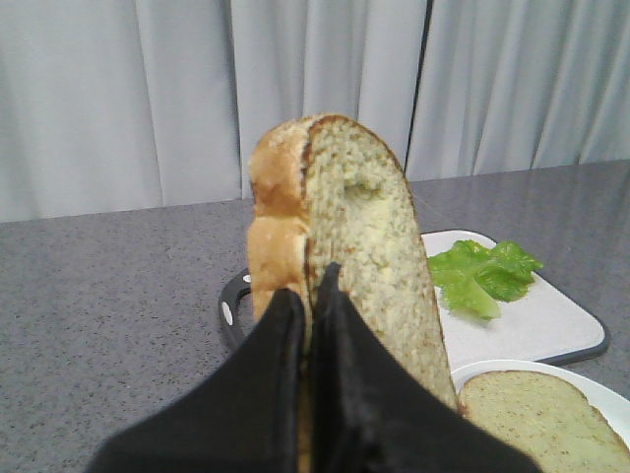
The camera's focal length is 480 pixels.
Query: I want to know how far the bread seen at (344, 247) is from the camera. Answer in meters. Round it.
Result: 0.15 meters
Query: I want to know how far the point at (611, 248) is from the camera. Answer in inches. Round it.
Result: 25 inches
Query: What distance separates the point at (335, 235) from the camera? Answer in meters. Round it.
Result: 0.14 meters
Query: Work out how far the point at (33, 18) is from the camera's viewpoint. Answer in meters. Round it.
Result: 0.57 meters
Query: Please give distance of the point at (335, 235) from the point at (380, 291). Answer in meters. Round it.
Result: 0.03 meters
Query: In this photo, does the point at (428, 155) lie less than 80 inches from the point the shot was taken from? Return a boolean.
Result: true
